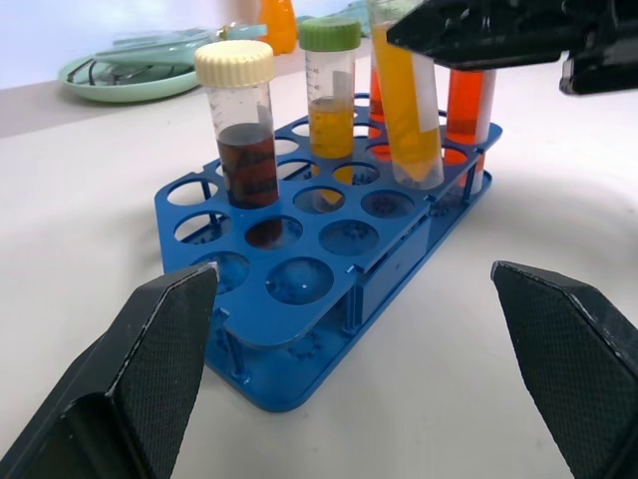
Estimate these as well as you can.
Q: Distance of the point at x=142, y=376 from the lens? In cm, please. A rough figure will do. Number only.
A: 6
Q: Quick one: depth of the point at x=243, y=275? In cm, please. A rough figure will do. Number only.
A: 18
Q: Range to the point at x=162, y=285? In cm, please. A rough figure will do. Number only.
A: 8
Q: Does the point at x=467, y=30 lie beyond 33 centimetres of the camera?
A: no
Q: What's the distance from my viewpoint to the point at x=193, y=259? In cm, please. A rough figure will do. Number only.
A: 17
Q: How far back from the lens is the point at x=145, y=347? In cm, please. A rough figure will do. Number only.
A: 7
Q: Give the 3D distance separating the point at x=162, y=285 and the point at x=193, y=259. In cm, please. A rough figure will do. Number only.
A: 10
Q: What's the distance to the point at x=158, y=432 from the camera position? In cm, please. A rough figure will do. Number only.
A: 7
